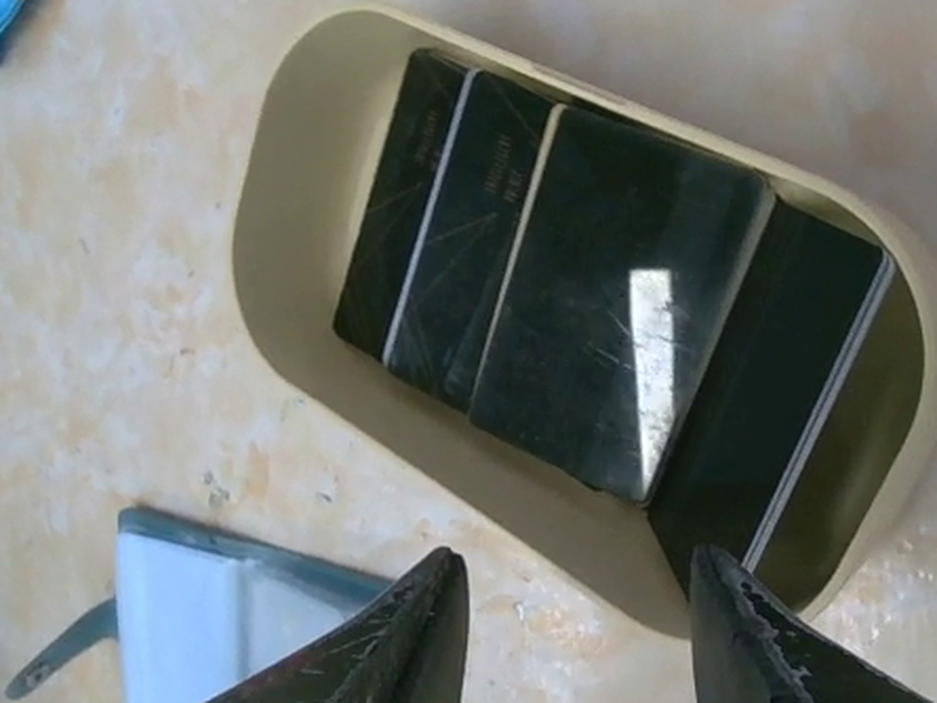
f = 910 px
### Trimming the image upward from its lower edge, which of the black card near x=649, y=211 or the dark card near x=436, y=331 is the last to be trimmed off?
the black card

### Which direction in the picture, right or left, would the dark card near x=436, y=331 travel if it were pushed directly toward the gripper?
right

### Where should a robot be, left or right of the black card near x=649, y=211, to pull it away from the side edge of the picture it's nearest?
left

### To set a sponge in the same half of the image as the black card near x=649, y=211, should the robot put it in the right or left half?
right

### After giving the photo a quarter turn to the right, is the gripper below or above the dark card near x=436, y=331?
below

